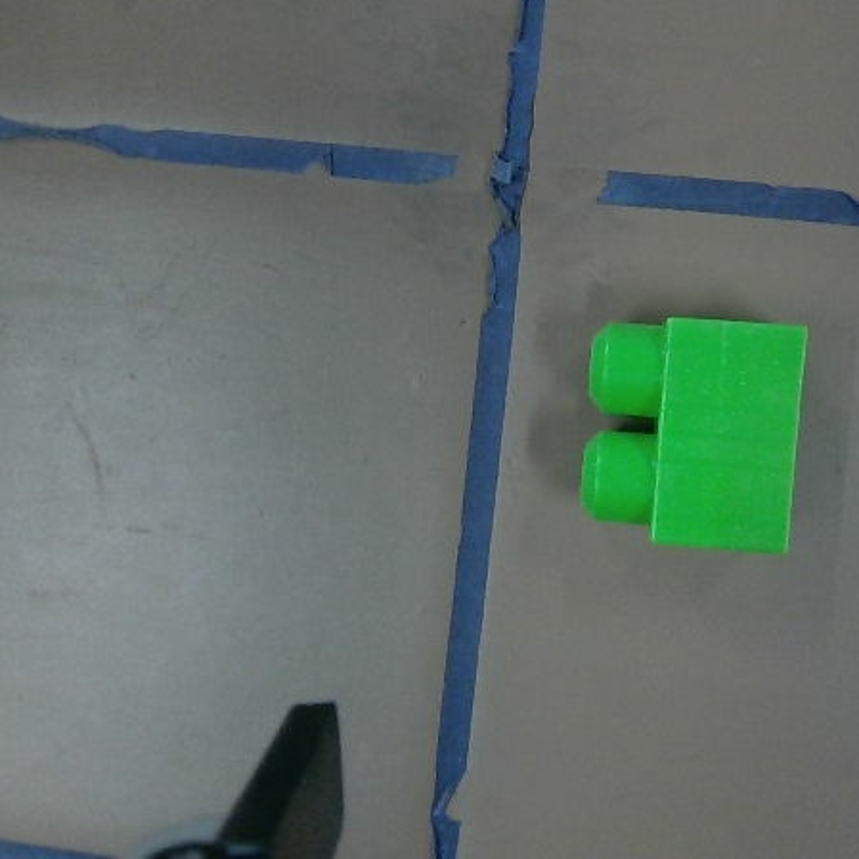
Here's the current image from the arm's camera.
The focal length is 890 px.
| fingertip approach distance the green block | 3.3 inches |
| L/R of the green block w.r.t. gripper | right |
